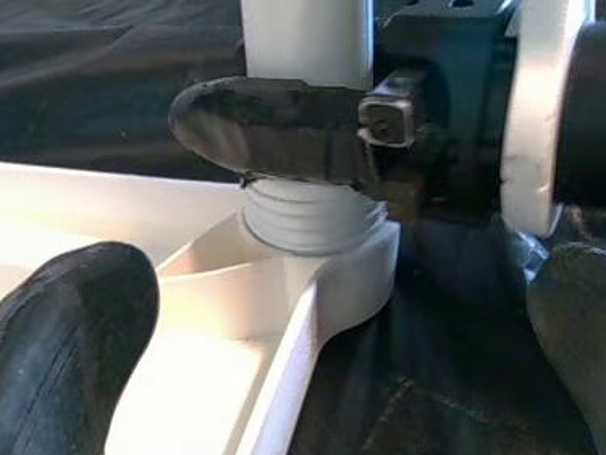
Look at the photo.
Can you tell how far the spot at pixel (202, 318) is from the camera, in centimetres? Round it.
Maybe 19 centimetres.
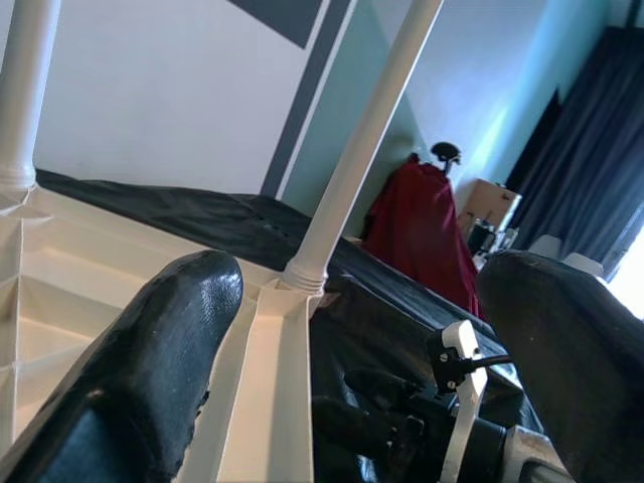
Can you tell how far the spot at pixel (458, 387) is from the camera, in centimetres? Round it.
Maybe 28 centimetres.
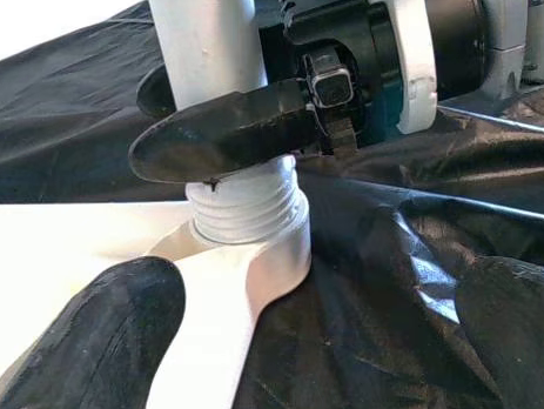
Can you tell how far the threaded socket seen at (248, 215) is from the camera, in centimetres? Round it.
Maybe 18 centimetres.
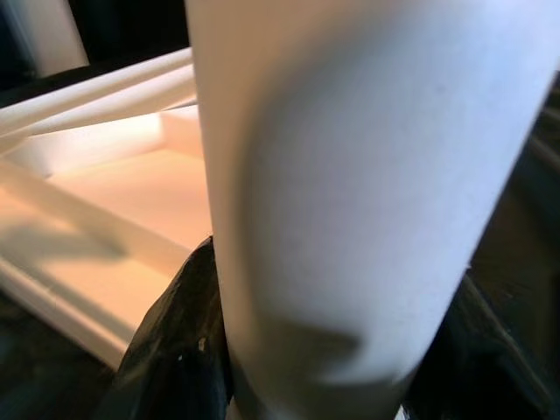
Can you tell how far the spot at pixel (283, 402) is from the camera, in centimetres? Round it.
Maybe 6 centimetres.
